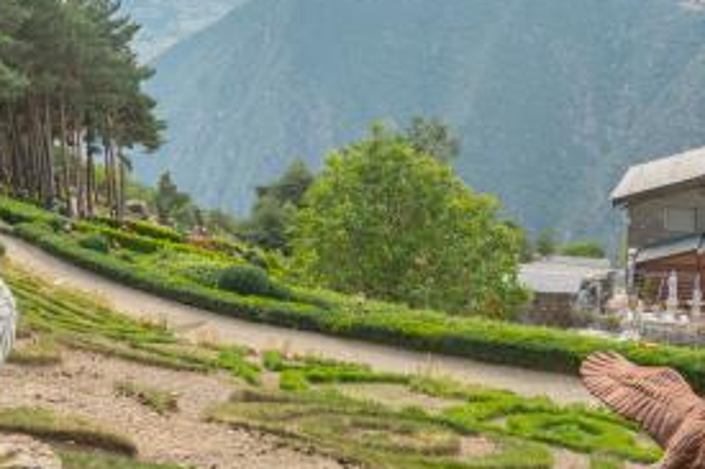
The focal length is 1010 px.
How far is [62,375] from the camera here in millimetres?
17317

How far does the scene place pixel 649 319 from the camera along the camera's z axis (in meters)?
39.9

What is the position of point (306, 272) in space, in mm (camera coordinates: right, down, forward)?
(-1884, 1581, 40944)

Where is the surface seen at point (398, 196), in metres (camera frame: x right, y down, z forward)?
(1.77, -1.46, 39.13)

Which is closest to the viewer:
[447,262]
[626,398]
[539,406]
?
[626,398]

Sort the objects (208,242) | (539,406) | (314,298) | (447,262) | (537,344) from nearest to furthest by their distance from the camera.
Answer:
(539,406)
(537,344)
(314,298)
(447,262)
(208,242)

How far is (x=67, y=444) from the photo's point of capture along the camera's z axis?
42.4 ft

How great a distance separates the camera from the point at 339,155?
41.4m

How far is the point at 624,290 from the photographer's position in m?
55.2

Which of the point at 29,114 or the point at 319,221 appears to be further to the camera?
the point at 29,114

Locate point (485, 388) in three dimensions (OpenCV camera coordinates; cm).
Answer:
(301, 349, 2274)

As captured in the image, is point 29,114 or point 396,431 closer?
point 396,431

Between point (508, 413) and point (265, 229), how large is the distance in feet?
167

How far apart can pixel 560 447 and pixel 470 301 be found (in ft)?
70.4

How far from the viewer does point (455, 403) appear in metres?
20.7

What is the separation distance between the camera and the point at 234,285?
30670 mm

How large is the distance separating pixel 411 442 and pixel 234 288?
15.0m

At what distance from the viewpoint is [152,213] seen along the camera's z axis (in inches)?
2919

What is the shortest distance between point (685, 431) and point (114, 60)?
153 feet

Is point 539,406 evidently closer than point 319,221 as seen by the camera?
Yes

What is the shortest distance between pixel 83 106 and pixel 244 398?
4061cm

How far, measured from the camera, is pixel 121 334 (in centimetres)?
2247

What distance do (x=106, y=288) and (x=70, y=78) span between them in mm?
24078
